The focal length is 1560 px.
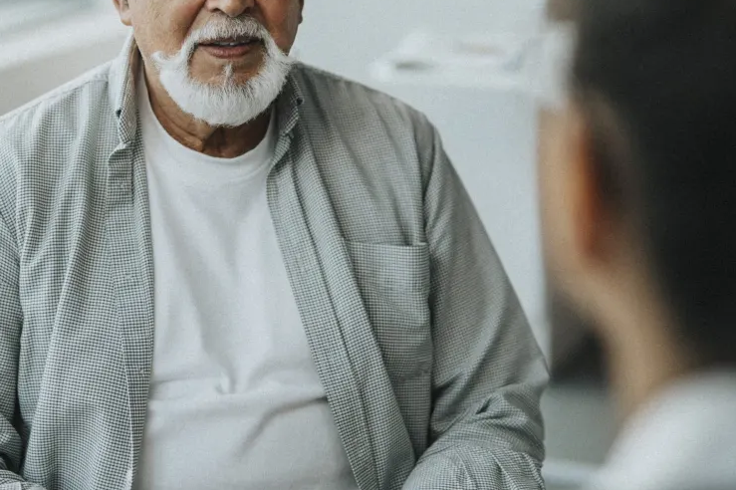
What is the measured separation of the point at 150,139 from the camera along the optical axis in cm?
196

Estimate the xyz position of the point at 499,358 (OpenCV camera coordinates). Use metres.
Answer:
(0.16, 0.14, 1.96)

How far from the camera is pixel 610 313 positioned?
729 millimetres

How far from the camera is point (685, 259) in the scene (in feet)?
2.15

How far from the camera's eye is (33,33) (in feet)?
15.7

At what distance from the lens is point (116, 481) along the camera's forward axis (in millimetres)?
1796

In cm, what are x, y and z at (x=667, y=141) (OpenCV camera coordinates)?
(12, -4, 64)

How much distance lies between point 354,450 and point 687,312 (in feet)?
4.05

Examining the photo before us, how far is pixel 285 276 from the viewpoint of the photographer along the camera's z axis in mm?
1906

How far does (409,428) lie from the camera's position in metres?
1.96

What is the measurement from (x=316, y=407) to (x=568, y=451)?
1.89 metres

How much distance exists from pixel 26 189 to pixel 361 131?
441 millimetres

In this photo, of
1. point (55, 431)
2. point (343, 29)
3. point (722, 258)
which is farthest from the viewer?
point (343, 29)

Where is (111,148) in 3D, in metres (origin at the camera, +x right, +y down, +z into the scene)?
(-0.32, -0.12, 1.91)

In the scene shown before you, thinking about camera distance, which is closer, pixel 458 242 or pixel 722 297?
pixel 722 297

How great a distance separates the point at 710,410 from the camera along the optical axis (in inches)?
25.5

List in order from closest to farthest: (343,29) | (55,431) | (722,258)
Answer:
(722,258) → (55,431) → (343,29)

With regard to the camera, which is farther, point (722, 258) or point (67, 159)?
point (67, 159)

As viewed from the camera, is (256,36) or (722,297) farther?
(256,36)

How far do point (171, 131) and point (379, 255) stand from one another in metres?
0.31

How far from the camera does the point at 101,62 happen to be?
4830mm

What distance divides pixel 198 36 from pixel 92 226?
278 millimetres

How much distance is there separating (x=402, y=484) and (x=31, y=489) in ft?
1.50
